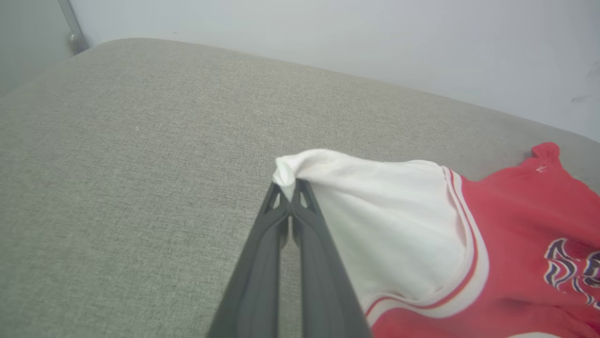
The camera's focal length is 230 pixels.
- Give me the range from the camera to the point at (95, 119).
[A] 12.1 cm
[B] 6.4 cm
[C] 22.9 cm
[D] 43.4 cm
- C
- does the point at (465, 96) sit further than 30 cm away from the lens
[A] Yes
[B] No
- A
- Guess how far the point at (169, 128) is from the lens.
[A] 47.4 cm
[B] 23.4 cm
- B
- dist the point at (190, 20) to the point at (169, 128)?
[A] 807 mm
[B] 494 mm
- B
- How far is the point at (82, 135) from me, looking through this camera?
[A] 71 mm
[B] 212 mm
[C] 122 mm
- B
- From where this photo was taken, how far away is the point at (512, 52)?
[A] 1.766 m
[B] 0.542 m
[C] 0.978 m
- B
